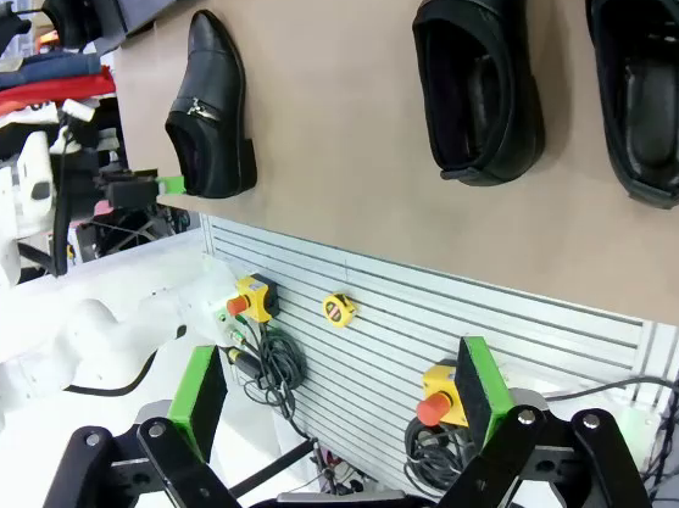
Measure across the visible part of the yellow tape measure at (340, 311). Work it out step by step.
Real span: about 6.1 cm
Edges: (326, 297), (350, 321)
Span in pixels = sqrt((350 - 326)^2 + (321 - 297)^2) = 34 px
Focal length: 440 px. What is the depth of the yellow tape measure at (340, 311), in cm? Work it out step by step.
Distance from the camera = focal length * real span / span in pixels = 440 * 6.1 / 34 = 78.9 cm
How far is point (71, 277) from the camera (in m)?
1.840
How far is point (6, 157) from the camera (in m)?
1.463
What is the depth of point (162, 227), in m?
3.458
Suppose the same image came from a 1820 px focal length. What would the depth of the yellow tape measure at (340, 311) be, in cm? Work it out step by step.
Distance from the camera = focal length * real span / span in pixels = 1820 * 6.1 / 34 = 326.5 cm
